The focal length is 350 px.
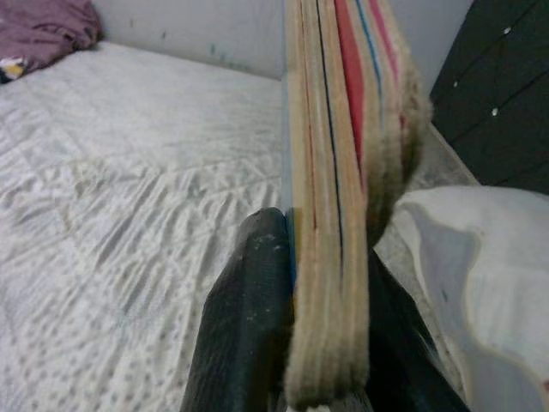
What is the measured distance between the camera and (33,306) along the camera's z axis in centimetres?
41.5

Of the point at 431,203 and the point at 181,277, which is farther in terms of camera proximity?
the point at 431,203

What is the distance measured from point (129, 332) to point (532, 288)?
0.475 m

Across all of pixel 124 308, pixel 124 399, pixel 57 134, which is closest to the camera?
pixel 124 399

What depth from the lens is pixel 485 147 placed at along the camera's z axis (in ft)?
3.037

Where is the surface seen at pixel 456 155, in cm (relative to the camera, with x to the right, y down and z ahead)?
(54.2, -15.1, 103.8)

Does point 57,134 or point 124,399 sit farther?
point 57,134

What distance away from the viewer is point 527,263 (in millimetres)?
431

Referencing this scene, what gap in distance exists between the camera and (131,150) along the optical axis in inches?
28.60

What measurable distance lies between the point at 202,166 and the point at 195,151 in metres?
0.062

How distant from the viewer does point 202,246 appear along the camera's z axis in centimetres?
54.5

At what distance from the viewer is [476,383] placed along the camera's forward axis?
392 millimetres

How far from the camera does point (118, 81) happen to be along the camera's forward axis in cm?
100.2

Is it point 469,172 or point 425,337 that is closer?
point 425,337

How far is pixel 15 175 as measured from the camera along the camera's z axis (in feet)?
1.966

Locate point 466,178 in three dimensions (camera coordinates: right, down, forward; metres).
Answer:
(0.509, -0.073, 0.926)

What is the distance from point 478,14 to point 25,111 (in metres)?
1.279

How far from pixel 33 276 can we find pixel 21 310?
0.168 feet

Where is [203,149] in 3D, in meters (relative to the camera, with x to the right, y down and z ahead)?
(-0.163, -0.127, 0.782)

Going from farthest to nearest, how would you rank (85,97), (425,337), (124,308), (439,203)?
1. (85,97)
2. (439,203)
3. (124,308)
4. (425,337)

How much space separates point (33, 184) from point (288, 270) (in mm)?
667

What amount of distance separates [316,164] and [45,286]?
1.607 feet

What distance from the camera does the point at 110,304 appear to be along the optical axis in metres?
0.436
